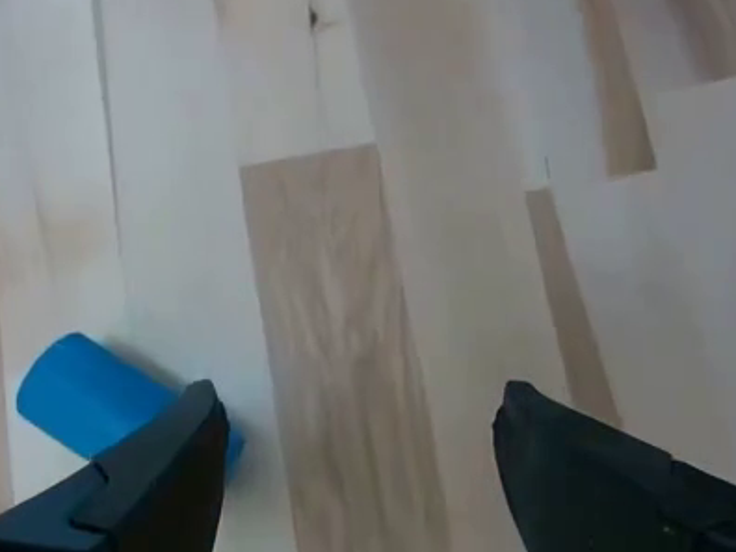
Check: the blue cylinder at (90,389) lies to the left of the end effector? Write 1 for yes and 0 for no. 1
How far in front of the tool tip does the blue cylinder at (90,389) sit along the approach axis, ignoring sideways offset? Approximately 2.1 in
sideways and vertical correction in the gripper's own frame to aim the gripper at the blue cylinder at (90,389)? Left by 2.7 in and down by 0.9 in
